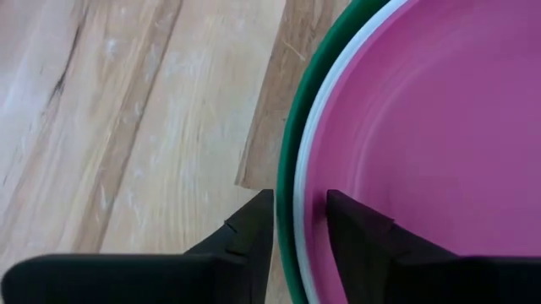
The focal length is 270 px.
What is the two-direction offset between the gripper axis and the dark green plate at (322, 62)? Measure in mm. Right: 10 millimeters, up: 53 millimeters.
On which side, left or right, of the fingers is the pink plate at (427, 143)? Right.
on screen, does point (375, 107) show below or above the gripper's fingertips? Above.
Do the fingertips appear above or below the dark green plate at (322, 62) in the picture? Below.
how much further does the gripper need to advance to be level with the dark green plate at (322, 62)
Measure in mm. Approximately 22 millimeters.
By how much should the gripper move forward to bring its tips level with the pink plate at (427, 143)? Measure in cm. Approximately 2.1 centimeters.
